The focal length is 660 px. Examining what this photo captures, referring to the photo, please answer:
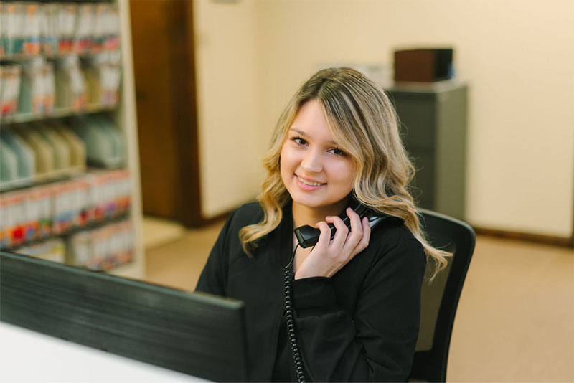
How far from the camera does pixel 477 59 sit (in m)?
4.15

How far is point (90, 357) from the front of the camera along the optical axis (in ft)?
3.29

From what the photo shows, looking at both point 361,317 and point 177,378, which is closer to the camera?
point 177,378

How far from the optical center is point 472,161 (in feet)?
14.1

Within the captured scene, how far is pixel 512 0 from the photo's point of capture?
3936 millimetres

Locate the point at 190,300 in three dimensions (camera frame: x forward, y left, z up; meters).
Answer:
(0.81, 0.12, -0.13)

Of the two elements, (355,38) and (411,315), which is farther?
(355,38)

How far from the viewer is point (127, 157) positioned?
11.7 feet

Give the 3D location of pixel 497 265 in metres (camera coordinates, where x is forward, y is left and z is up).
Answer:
(3.87, -1.24, -0.44)

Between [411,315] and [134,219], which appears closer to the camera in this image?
[411,315]

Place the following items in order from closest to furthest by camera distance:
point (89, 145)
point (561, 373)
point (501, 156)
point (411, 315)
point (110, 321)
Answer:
point (110, 321) → point (411, 315) → point (561, 373) → point (89, 145) → point (501, 156)

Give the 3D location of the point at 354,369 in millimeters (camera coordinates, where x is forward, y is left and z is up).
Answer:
(1247, -127, -337)

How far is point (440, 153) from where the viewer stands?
391cm

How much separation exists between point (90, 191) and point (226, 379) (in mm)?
2771

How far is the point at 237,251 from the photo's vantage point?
1.54 meters

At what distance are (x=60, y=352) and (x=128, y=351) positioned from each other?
0.19 metres

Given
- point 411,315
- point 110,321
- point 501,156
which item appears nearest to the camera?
point 110,321

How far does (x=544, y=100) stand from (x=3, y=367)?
3.65 meters

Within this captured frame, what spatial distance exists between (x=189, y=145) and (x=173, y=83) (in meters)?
0.43

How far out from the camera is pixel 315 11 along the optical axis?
4.67 m

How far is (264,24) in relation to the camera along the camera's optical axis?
4.91 m

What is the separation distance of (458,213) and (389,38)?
126cm

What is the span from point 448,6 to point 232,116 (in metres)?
1.69
